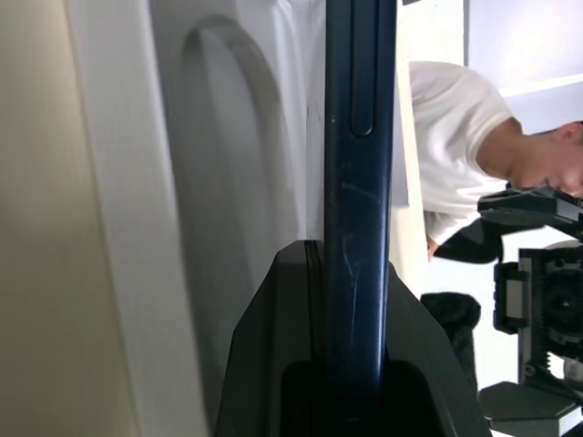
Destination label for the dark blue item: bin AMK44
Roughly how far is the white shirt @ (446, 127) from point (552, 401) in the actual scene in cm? About 75.3 centimeters
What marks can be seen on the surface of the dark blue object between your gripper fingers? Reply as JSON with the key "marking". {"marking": "light scratches or scuffs"}
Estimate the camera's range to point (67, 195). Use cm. About 7.0 centimeters
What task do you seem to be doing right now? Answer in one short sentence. I seem to be gripping a dark blue object to move or place it.
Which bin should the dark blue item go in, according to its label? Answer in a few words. Bin AMK44
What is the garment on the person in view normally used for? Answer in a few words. Covering the upper body
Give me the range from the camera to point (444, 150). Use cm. About 84.2 centimeters
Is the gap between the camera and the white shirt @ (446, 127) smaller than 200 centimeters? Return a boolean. True
